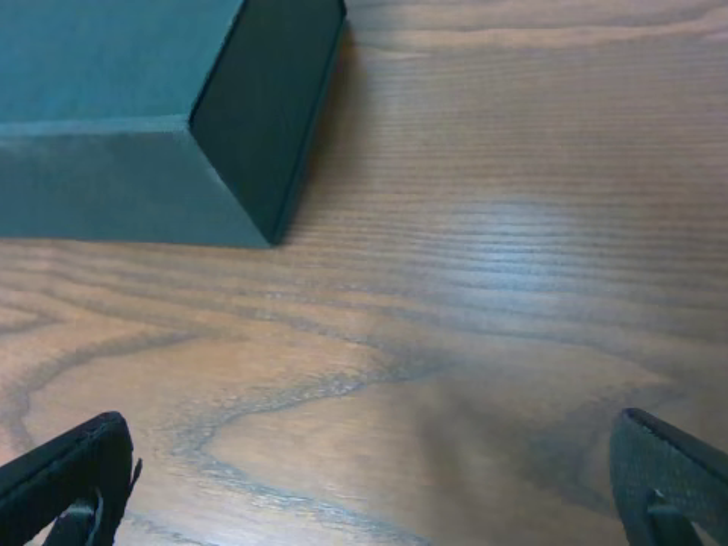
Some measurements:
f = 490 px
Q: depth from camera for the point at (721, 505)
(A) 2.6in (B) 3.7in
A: A
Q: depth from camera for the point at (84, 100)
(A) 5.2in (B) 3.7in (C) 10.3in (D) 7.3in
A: D
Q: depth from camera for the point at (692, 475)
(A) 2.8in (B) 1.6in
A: A
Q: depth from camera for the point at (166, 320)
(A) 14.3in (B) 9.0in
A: B
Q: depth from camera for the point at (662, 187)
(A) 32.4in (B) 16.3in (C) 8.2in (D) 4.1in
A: C
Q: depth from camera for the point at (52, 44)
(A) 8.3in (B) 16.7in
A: A
